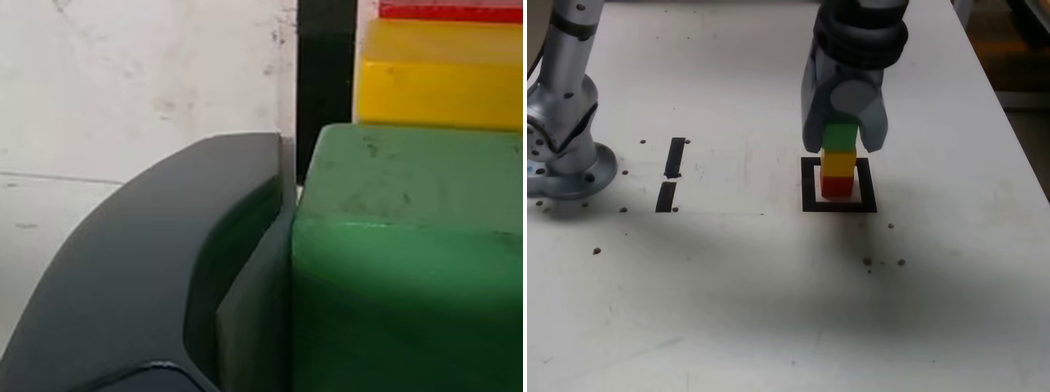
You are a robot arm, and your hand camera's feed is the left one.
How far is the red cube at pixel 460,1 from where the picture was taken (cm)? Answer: 19.0
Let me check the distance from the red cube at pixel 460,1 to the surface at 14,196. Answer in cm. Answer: 17.2
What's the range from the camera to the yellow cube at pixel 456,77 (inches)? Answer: 5.9
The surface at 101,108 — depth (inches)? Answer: 10.0
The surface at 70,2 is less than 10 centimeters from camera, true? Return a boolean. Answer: False
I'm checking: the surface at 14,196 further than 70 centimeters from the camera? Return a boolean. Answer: False
